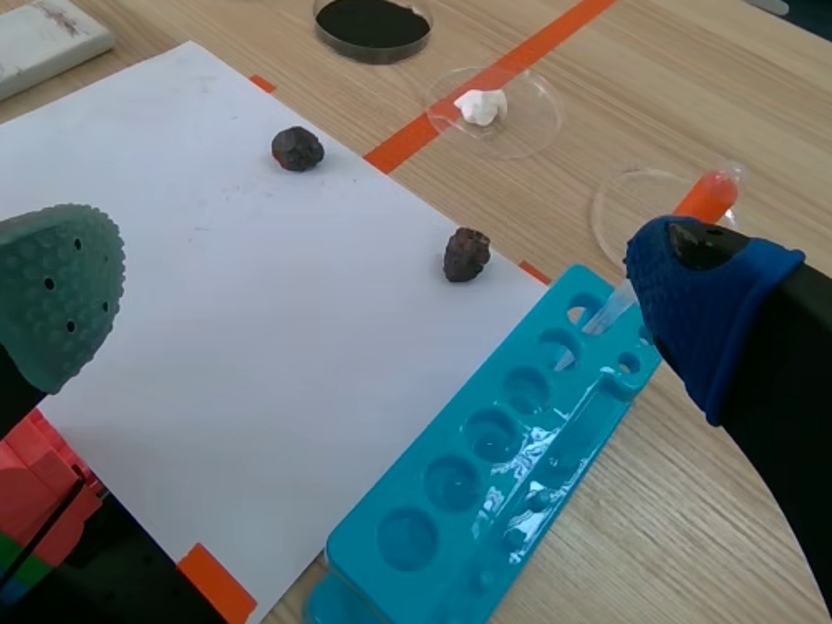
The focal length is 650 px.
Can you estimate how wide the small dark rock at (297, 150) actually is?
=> Probably around 0.027 m.
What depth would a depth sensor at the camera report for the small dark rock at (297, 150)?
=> Its depth is about 0.370 m.
